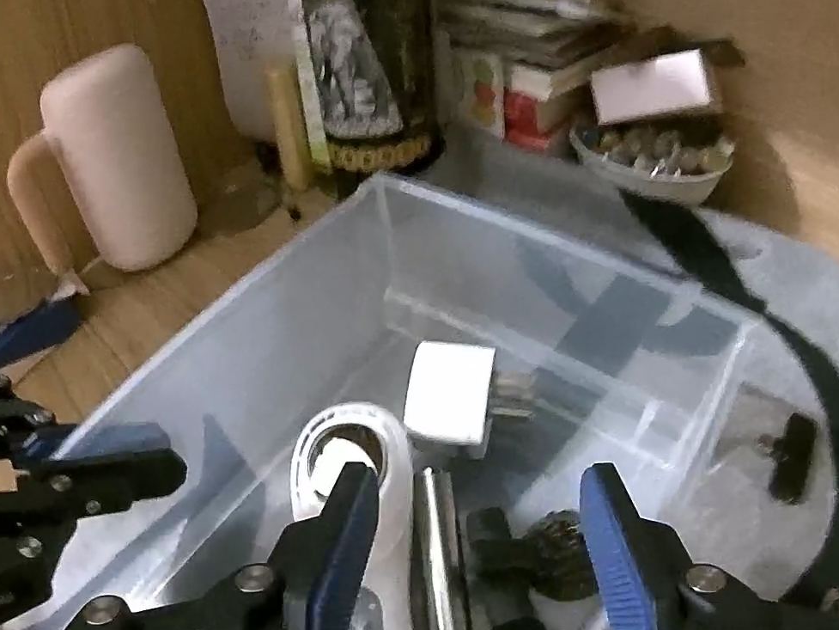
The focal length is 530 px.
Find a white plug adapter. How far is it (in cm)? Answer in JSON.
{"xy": [452, 394], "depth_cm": 19.0}
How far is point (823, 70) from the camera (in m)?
0.256
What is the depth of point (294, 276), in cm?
19.6
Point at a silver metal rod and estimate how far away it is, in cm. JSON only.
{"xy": [447, 605], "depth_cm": 15.8}
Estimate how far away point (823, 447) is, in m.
0.206
